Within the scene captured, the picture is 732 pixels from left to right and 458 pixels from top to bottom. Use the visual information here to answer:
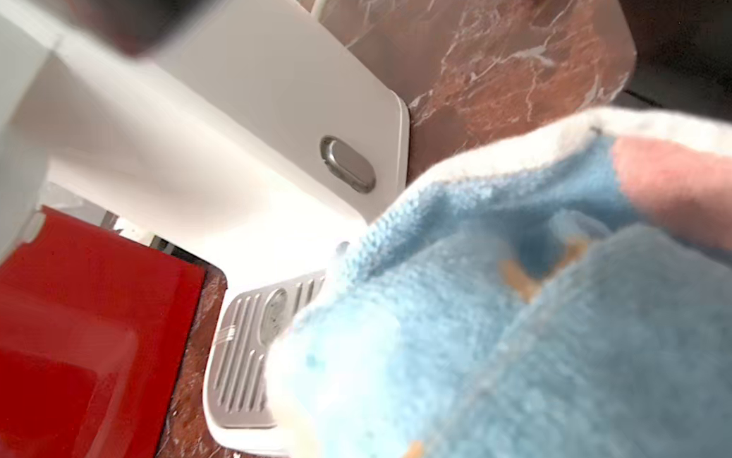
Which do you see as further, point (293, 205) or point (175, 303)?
point (175, 303)

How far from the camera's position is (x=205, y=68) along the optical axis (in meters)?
0.19

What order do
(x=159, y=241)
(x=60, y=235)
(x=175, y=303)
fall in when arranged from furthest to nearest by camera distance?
(x=159, y=241), (x=175, y=303), (x=60, y=235)

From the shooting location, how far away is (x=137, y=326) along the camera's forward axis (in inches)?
13.55

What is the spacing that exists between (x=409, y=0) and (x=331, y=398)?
0.34m

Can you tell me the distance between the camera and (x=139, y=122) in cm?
19.2

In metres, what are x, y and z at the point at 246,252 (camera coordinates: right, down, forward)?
(-0.065, 0.012, 0.276)

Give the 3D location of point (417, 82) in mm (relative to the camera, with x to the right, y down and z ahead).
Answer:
(34, -86, 299)

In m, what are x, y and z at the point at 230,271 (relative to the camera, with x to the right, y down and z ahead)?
(-0.080, 0.024, 0.297)

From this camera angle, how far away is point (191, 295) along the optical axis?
0.38 m

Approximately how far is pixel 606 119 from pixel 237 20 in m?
0.17

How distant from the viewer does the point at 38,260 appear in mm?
318

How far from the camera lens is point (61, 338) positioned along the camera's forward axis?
0.32m

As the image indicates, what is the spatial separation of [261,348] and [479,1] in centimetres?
22.6

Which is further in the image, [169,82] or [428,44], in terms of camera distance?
[428,44]

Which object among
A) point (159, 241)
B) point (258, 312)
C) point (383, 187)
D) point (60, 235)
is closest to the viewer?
point (383, 187)

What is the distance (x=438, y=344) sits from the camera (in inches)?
2.41

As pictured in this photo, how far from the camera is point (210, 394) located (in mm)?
267

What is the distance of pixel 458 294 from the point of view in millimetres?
64

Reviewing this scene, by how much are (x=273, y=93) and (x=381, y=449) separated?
177 millimetres

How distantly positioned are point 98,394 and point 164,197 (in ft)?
0.51

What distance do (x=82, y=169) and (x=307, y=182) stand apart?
0.10m

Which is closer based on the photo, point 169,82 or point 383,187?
point 169,82
